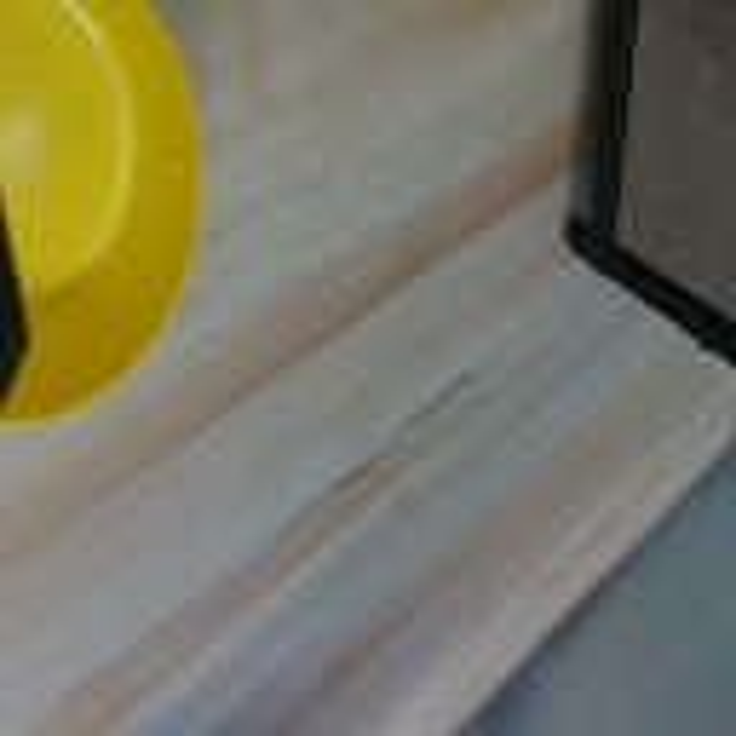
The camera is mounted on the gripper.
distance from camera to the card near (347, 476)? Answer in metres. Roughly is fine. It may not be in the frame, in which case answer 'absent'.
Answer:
absent
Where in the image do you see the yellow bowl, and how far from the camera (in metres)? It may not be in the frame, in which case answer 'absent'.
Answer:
(71, 204), 0.29 meters
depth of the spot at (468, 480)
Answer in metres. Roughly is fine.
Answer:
Maybe 0.53 meters.
